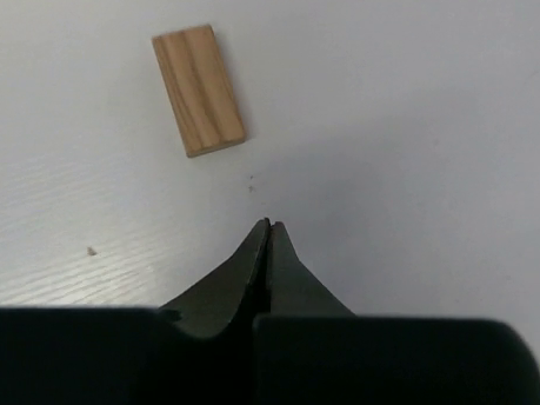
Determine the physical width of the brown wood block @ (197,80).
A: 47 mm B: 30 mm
B
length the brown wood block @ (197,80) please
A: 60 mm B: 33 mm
A
